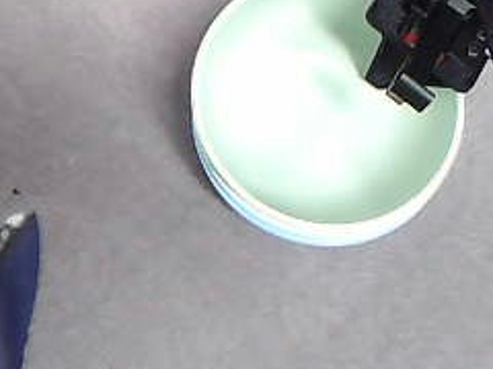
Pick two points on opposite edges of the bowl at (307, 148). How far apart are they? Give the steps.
Physical size ~ 15.0 cm
Opposite edges: (233, 0), (399, 224)
Size in pixels = sqrt((399 - 233)**2 + (224 - 0)**2) = 279 px
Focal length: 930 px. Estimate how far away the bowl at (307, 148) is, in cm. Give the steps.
Distance from the camera = focal length * physical size / size in pixels = 930 * 15.0 / 279 = 50.0 cm
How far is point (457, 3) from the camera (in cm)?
43.5
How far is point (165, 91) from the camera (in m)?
0.545
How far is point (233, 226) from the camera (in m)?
0.512
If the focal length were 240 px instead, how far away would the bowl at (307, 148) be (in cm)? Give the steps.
Distance from the camera = focal length * physical size / size in pixels = 240 * 15.0 / 279 = 12.9 cm
